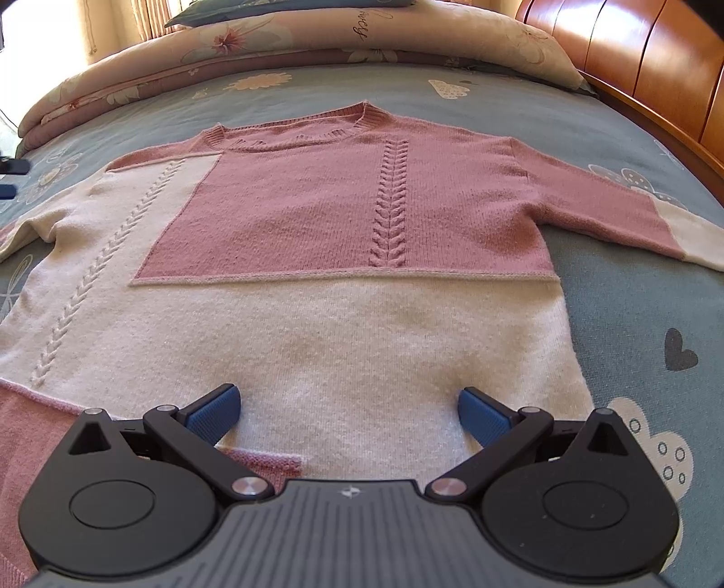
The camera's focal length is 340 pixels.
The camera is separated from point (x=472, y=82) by 53 cm.
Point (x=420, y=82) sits 51 cm from the camera.
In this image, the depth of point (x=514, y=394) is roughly 14 cm.
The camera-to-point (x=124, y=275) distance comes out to 21 cm.
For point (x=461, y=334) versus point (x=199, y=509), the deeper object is point (x=461, y=334).
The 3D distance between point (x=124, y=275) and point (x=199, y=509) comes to 22 cm.
